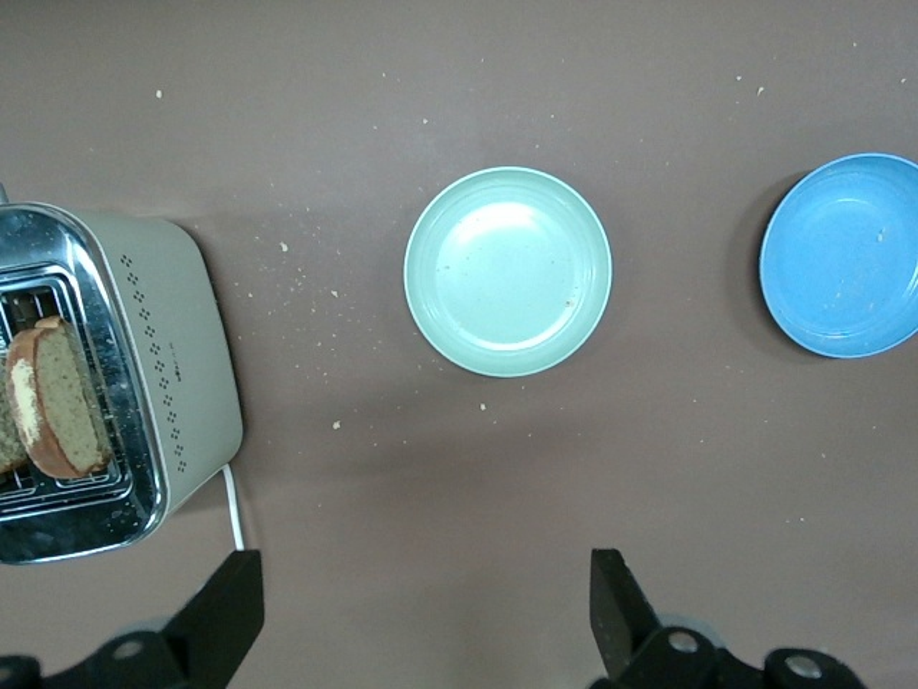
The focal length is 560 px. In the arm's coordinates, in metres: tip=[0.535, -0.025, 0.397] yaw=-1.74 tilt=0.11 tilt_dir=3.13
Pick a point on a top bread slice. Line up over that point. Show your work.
Top bread slice: at (49, 391)
Going straight down, the gripper lands at: (446, 339)
Error right in the picture ~ -0.241 m
Error up in the picture ~ 0.009 m (measured in the arm's xy plane; from this camera angle, the point appears below the landing spot)
Picture right, in the arm's axes = (cos(yaw), sin(yaw)) = (cos(-1.74), sin(-1.74)) = (-0.168, -0.986)
Picture up, in the arm's axes = (-sin(yaw), cos(yaw)) = (0.986, -0.168)
Move = error right * picture right + error up * picture up = -0.241 * (-0.168, -0.986) + 0.009 * (0.986, -0.168) = (0.049, 0.236) m
Target = tip + move = (0.535, -0.025) + (0.049, 0.236) = (0.584, 0.211) m
Distance to move = sqrt(0.049**2 + 0.236**2) = 0.241 m
Lined up to begin with (within 0.02 m)? 0.241 >= 0.02, so no
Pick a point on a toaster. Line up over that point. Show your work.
Toaster: at (125, 279)
Going straight down, the gripper lands at: (446, 339)
Error right in the picture ~ -0.219 m
Error up in the picture ~ 0.072 m
Picture right, in the arm's axes = (cos(yaw), sin(yaw)) = (cos(-1.74), sin(-1.74)) = (-0.168, -0.986)
Picture up, in the arm's axes = (-sin(yaw), cos(yaw)) = (0.986, -0.168)
Move = error right * picture right + error up * picture up = -0.219 * (-0.168, -0.986) + 0.072 * (0.986, -0.168) = (0.108, 0.204) m
Target = tip + move = (0.535, -0.025) + (0.108, 0.204) = (0.643, 0.179) m
Distance to move = sqrt(0.108**2 + 0.204**2) = 0.231 m
Lined up to begin with (within 0.02 m)? 0.231 >= 0.02, so no
